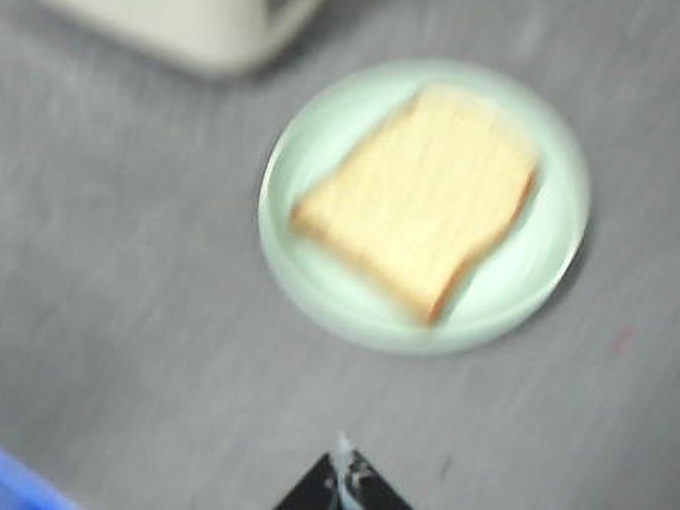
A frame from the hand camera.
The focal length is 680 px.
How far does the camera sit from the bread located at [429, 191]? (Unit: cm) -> It's roughly 43.1 centimeters from the lens.
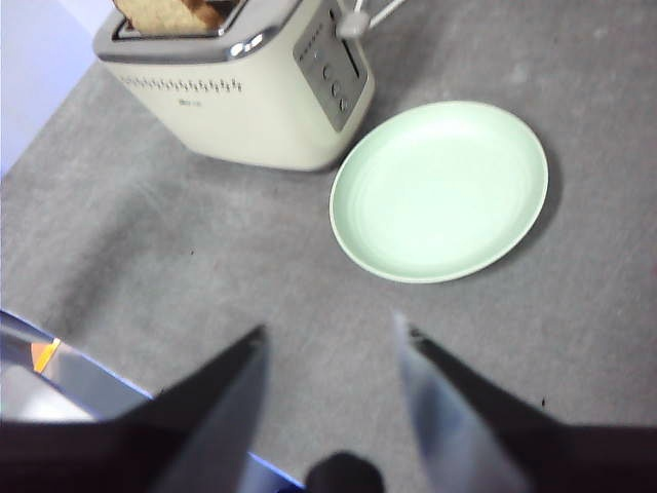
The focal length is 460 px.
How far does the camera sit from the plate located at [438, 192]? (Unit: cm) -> It's roughly 42.7 centimeters from the lens.
